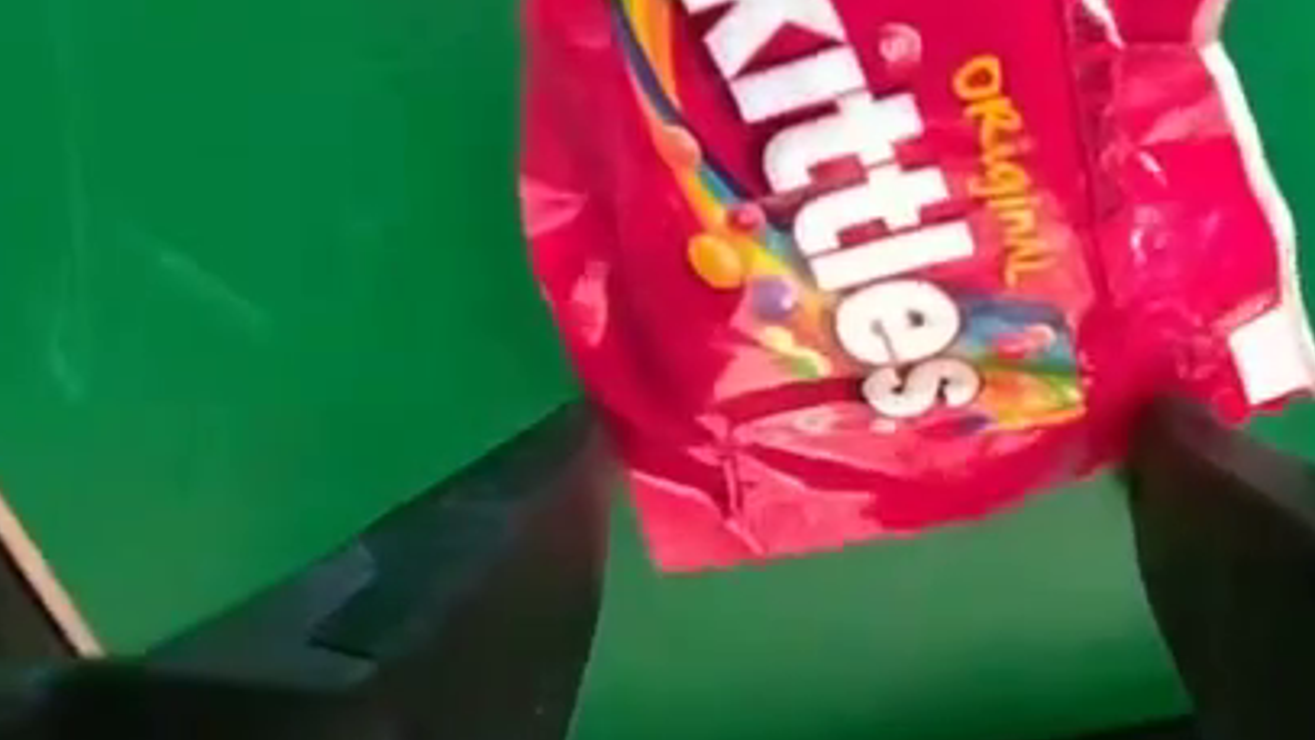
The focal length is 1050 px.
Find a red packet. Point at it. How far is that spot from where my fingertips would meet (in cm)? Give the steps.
Where the fingertips would meet: pixel (886, 447), depth ≈ 10.9 cm
Red packet: pixel (906, 214), depth ≈ 8.0 cm
Ahead = object depth − fingertip depth = 8.0 − 10.9 = -2.9 cm
Right of the fingertips ≈ -0.1 cm
Down from the fingertips ≈ -2.3 cm
Straight-line distance = √(ahead² + right² + down²) = √((-2.9)² + (-0.1)² + (-2.3)²) = 3.7 cm
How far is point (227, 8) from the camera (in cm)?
9.5
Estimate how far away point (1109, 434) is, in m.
0.092
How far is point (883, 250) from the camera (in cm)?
8.1
